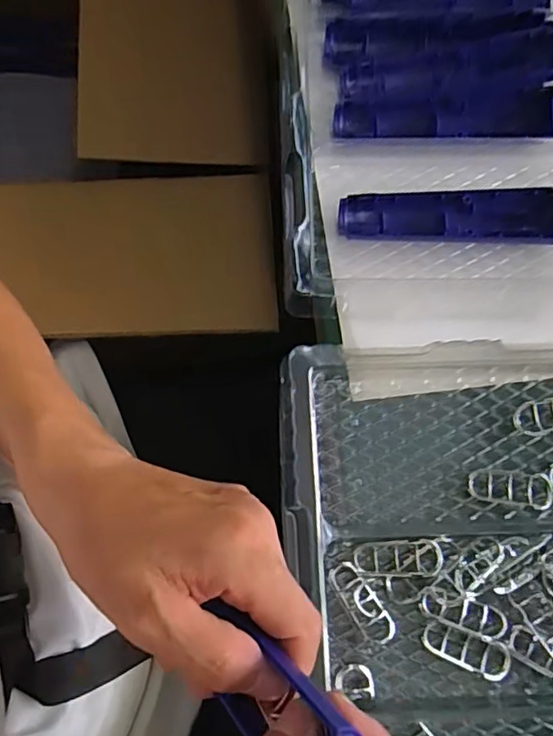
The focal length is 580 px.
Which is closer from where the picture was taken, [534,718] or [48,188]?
[534,718]

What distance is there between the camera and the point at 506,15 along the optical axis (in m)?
0.46

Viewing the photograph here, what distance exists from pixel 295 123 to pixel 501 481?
0.27 metres

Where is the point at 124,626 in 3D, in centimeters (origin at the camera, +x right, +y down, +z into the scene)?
(-5.9, 10.1, 21.3)

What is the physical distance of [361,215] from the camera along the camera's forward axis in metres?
0.42

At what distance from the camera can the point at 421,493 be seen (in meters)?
0.38

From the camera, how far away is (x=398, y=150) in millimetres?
440

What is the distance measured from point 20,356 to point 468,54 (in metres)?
0.38

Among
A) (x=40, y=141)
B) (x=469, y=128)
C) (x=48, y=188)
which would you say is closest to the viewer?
(x=469, y=128)

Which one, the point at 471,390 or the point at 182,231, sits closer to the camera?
the point at 471,390

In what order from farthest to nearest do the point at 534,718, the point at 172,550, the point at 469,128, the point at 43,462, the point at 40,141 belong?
the point at 40,141 → the point at 469,128 → the point at 534,718 → the point at 43,462 → the point at 172,550

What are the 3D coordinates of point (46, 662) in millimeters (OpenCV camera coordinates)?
(-130, 166, 301)

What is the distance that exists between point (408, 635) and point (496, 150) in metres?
0.34

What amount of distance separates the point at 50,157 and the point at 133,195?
10.01 inches

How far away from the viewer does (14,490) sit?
328 millimetres

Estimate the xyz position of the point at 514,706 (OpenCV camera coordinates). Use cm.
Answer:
(14.2, 20.4, 34.3)

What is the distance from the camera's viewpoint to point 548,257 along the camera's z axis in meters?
0.43

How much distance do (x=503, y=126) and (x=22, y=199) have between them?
0.43 m

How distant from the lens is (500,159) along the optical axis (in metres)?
0.45

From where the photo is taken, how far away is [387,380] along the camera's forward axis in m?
0.40

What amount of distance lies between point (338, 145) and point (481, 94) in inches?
4.27

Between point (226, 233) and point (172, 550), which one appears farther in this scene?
point (226, 233)

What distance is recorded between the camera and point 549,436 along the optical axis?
1.293 ft
